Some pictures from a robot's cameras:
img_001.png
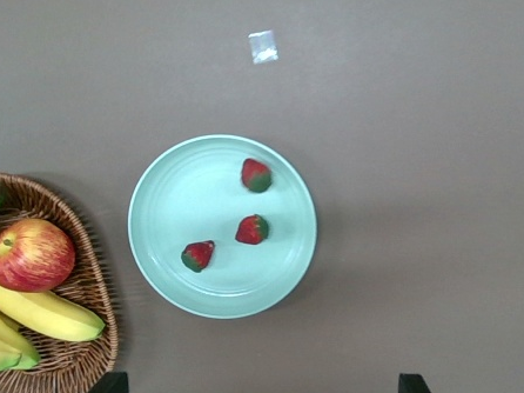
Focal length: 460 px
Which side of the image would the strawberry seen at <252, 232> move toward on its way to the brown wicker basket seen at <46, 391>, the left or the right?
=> left
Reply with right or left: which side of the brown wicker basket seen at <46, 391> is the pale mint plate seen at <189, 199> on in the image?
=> right
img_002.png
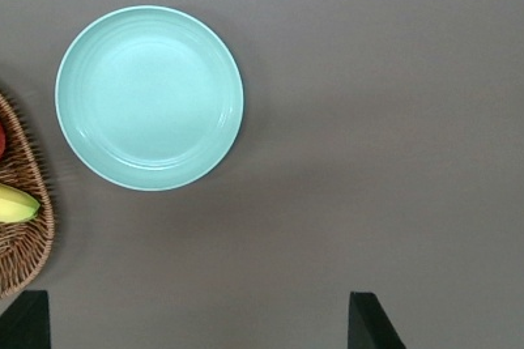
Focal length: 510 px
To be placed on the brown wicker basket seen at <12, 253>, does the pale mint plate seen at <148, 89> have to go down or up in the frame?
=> down
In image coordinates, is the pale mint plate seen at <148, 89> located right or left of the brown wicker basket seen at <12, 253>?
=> right
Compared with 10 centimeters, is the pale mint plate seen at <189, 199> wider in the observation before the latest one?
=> yes
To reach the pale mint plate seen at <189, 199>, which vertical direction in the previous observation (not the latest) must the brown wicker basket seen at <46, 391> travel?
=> up
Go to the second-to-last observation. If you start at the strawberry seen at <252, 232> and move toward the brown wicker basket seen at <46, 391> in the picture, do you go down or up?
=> down
